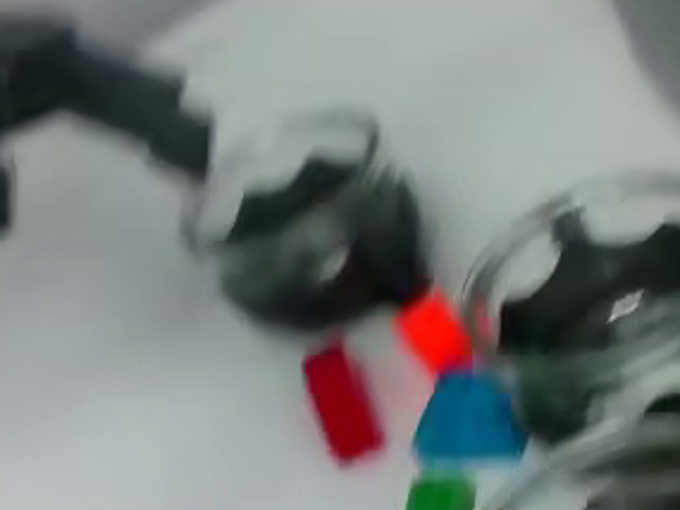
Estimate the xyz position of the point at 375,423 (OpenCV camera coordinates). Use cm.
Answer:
(1.1, 5.0, 42.9)

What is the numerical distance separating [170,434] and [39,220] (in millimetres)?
204

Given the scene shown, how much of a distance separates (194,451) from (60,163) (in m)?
0.264

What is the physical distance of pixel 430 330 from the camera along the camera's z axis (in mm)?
439

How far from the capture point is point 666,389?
0.348 m

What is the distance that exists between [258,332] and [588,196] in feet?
0.478

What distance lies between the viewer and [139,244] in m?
0.591

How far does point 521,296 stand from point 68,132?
371mm

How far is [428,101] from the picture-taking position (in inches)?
22.50

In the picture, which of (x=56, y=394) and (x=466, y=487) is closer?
(x=466, y=487)

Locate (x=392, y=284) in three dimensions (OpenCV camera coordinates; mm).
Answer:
(17, 10, 463)

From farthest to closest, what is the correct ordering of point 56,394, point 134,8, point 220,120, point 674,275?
point 134,8, point 220,120, point 56,394, point 674,275

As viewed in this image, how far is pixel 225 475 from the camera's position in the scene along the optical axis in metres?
0.448

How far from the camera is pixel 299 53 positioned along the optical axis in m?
0.661

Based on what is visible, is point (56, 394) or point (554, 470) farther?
point (56, 394)

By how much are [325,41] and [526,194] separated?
0.641ft

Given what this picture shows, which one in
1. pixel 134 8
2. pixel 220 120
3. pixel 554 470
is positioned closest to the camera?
pixel 554 470

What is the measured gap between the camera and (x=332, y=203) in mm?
447

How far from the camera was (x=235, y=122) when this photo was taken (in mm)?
636

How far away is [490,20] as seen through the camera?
60.0cm

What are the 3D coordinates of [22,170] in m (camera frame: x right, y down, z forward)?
(-0.153, -0.041, 0.704)

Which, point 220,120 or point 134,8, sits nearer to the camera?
point 220,120

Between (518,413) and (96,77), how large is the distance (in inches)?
6.40
